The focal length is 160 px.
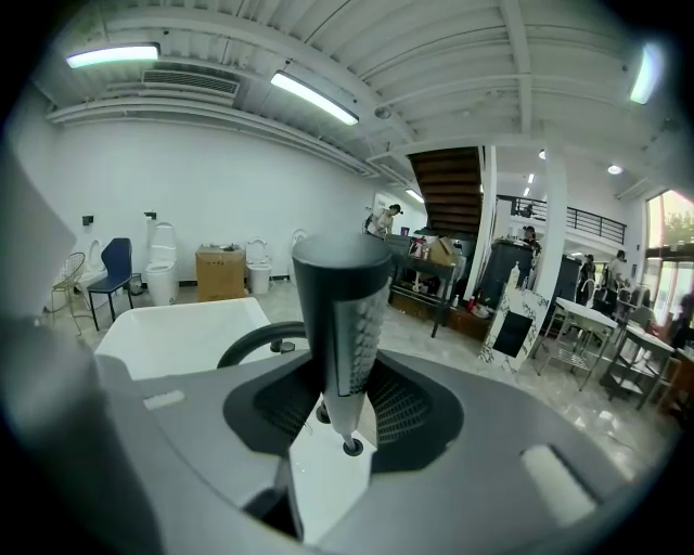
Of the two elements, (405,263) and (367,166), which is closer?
(405,263)

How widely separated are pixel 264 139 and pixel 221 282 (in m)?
2.496

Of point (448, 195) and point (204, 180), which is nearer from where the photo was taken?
point (204, 180)

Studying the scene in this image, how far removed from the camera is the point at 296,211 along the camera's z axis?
2992 mm

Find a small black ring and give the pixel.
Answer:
(350, 444)

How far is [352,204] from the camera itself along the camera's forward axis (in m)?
3.843

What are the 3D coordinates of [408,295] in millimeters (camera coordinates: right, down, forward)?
(846, 302, 2121)

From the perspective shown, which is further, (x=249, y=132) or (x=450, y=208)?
(x=450, y=208)

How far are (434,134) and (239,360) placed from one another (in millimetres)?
3393

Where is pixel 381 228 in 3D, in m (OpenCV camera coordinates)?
(0.778, -0.991, 3.484)

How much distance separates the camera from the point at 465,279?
2.515 metres

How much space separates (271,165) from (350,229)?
7.453 ft

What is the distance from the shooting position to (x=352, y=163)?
9.989 feet

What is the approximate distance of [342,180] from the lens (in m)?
3.470

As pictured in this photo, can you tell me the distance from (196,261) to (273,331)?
6.964 feet

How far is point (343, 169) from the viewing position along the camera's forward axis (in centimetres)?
340.5

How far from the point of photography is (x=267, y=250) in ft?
8.498

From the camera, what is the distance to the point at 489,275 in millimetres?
1819
